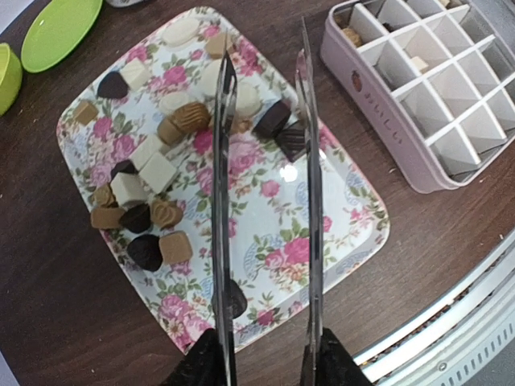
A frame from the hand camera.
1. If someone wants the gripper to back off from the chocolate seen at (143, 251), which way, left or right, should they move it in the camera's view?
right
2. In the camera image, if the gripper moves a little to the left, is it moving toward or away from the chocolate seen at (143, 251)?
toward
